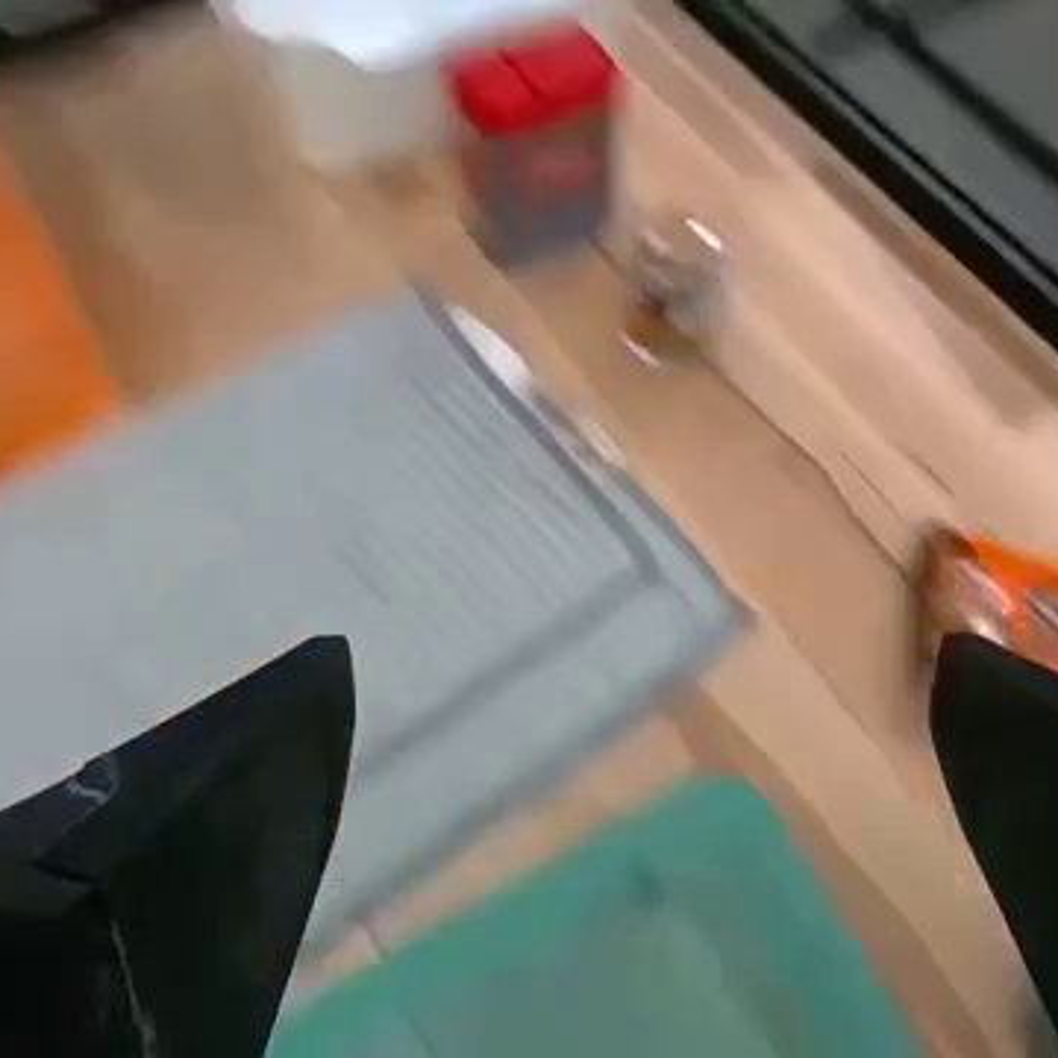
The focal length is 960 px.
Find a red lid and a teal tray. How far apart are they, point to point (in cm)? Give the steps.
Red lid: pixel (524, 83), depth ≈ 38.1 cm
Teal tray: pixel (668, 944), depth ≈ 30.0 cm
Difference in the image plane ≈ 31.1 cm
Depth difference = 38.1 - 30.0 = 8.1 cm
Total distance = √(difference in the image plane² + depth difference²) = √(31.1² + 8.1²) = 32.1 cm
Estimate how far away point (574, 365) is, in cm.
41.3
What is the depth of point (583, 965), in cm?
29.8
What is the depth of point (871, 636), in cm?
35.3
